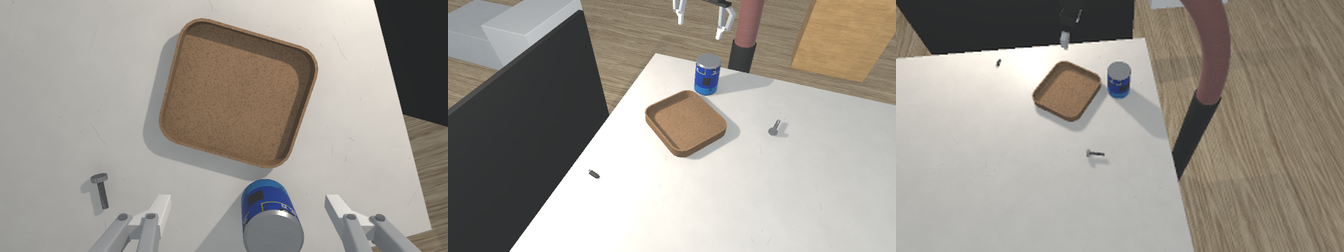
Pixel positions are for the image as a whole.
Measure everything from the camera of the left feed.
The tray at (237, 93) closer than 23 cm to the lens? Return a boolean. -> False
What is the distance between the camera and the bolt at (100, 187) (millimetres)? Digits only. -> 462
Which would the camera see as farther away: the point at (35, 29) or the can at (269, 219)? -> point at (35, 29)
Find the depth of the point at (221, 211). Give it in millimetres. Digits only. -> 480
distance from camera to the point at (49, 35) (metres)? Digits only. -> 0.436
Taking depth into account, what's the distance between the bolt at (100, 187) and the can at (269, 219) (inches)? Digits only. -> 10.3
